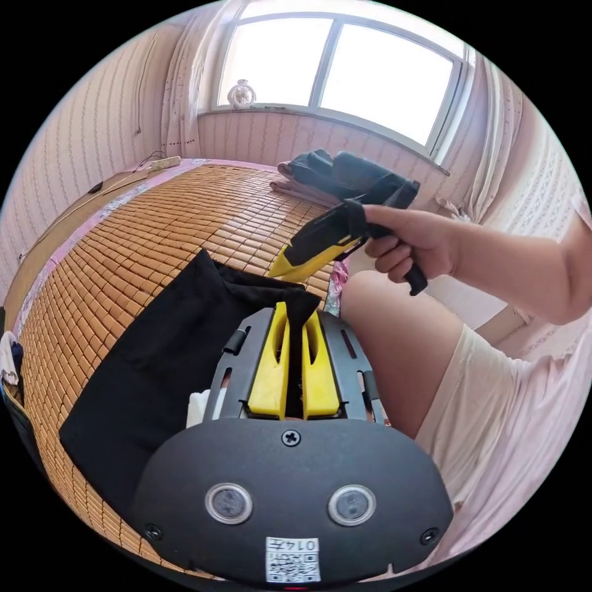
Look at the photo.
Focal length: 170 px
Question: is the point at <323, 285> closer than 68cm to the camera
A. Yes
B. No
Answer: A. Yes

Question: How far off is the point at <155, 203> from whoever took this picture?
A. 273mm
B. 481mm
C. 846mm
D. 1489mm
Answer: B. 481mm

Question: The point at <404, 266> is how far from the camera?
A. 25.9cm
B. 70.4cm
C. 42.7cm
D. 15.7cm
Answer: D. 15.7cm

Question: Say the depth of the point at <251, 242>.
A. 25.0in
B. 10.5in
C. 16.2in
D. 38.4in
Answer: C. 16.2in

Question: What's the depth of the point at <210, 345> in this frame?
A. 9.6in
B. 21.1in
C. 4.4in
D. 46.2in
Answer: A. 9.6in

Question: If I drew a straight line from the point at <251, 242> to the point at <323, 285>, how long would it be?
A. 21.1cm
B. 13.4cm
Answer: A. 21.1cm

